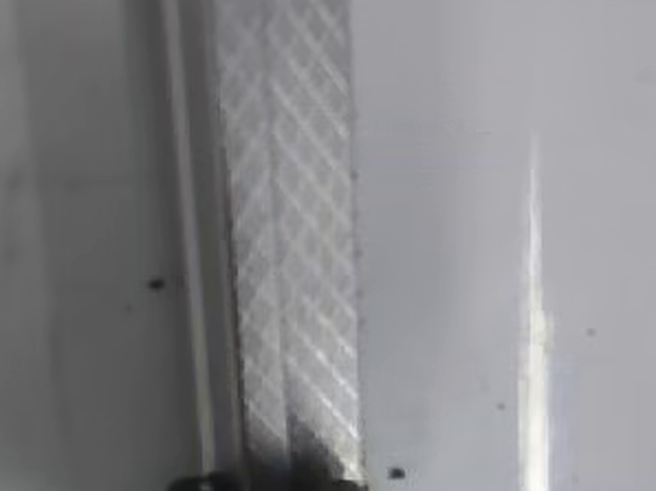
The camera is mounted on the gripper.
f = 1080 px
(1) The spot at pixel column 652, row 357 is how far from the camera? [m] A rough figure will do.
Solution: 0.14m
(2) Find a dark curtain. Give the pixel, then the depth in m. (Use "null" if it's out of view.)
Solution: null
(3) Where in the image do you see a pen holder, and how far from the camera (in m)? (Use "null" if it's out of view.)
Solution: null
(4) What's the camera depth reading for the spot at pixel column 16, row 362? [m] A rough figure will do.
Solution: 0.11m
